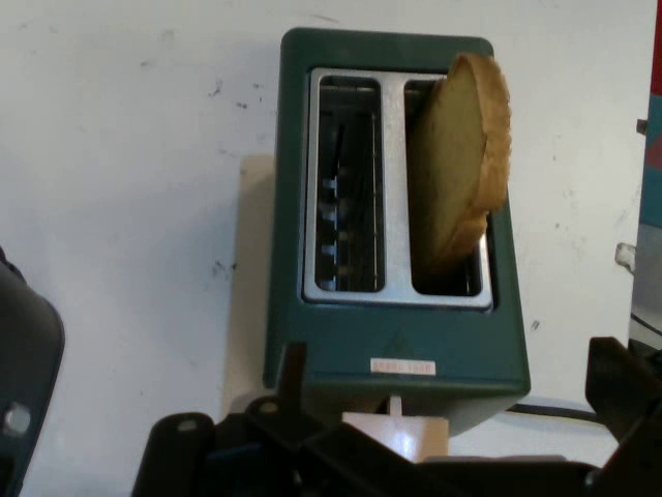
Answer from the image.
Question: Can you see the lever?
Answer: Yes.

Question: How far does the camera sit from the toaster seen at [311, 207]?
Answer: About 31.4 centimetres.

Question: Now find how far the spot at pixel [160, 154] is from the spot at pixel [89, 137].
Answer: About 5.9 centimetres.

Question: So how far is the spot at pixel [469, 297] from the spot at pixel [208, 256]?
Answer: About 23.6 centimetres.

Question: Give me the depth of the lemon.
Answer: No lemon in this image.

